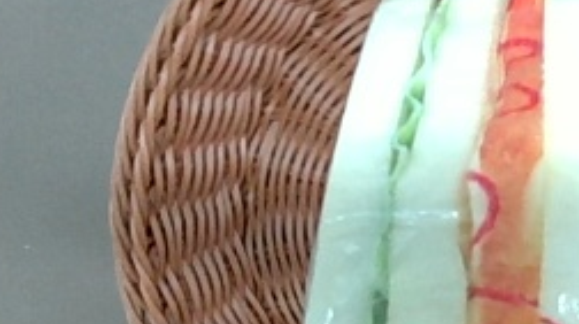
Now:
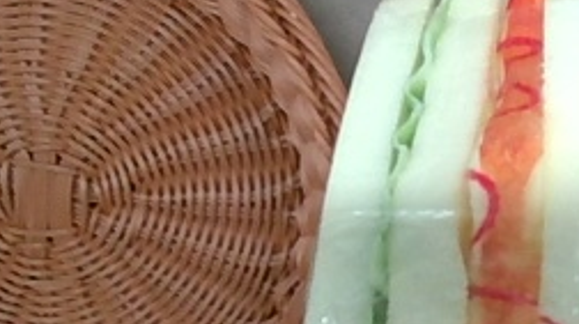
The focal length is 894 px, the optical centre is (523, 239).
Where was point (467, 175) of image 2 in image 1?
moved
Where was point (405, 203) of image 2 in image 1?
moved
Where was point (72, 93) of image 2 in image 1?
hidden
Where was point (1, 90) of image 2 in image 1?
hidden
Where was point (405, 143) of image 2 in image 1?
moved
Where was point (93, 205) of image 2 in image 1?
hidden
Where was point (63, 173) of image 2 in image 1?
hidden
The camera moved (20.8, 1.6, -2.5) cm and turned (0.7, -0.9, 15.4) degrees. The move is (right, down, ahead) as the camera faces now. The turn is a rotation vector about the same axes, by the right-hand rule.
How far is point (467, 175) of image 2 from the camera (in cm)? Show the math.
Match in image 1: it moved, so can't triangulate
Depth: about 15.0 cm
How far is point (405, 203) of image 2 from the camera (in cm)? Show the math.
Match in image 1: it moved, so can't triangulate
Depth: about 14.7 cm
